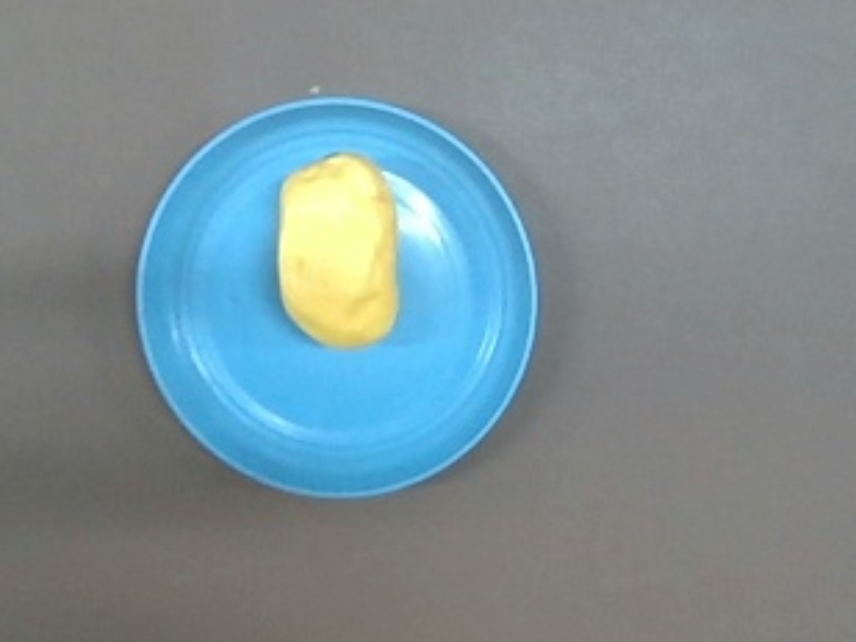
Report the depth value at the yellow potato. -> 49.0 cm
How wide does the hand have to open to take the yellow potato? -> 5.3 cm
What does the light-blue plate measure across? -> 19.7 cm
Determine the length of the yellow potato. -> 8.9 cm
